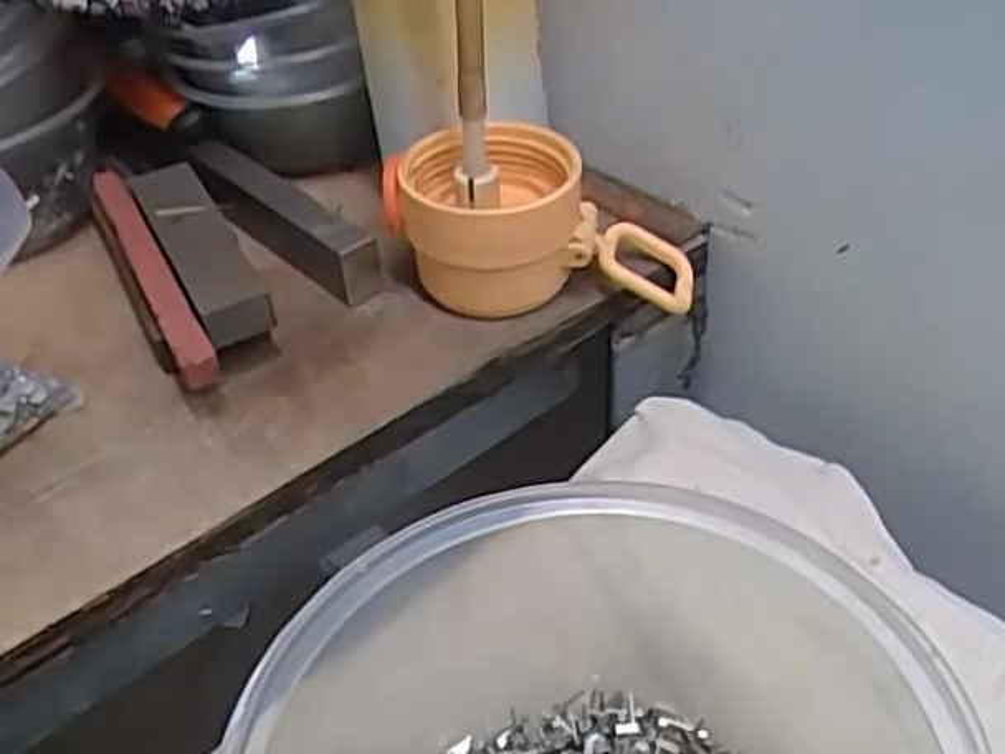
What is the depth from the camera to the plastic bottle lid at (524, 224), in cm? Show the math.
Edge pixels: (416, 269), (690, 263)
Real size parallel to the image plane ≈ 10.0 cm
Size in pixels = √((690 - 416)² + (269 - 263)²) = 274 px
Focal length ≈ 1010 px
Depth = focal length × real size / size in pixels = 1010 × 10.0 / 274 = 36.9 cm
